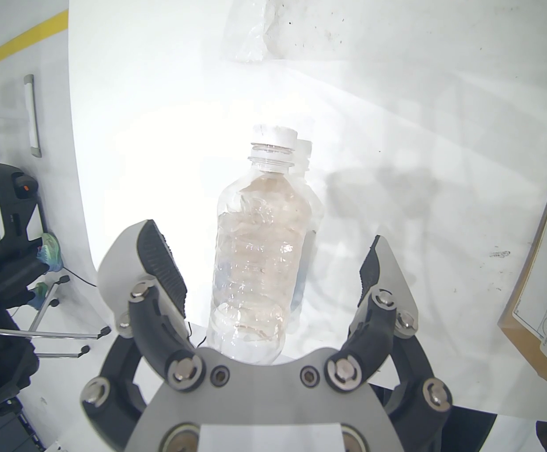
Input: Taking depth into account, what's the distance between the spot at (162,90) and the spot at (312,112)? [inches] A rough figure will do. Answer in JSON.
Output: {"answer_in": 6}
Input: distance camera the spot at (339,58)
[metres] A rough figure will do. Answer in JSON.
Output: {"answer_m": 0.14}
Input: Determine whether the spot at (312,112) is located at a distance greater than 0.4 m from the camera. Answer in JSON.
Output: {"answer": false}
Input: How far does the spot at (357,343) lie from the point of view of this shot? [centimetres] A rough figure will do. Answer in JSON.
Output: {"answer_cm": 7}
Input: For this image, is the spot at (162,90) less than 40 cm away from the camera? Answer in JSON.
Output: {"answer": true}
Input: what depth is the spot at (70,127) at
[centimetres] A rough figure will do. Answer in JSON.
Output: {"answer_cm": 101}
